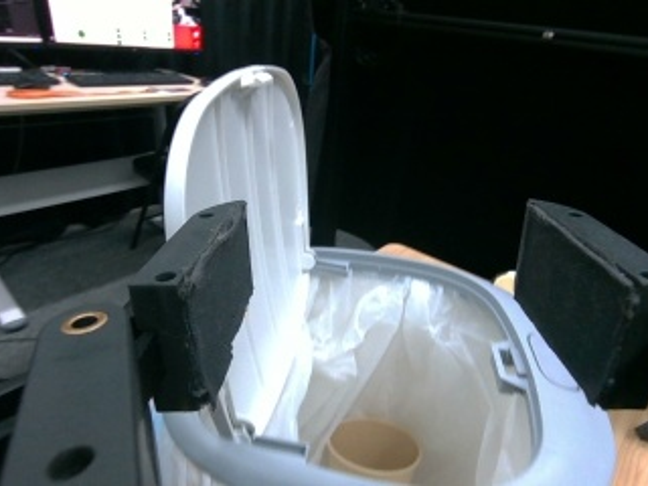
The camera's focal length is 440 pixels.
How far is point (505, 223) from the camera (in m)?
1.353
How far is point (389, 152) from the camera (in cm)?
161.3
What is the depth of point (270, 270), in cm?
24.2
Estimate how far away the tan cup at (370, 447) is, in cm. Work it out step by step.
Physical size ≈ 6.8 cm
Edge pixels: (332, 435), (417, 463)
Size in pixels = √((417 − 332)² + (463 − 435)²) = 89 px
Depth = focal length × physical size ÷ size in pixels = 440 × 6.8 ÷ 89 = 33.6 cm
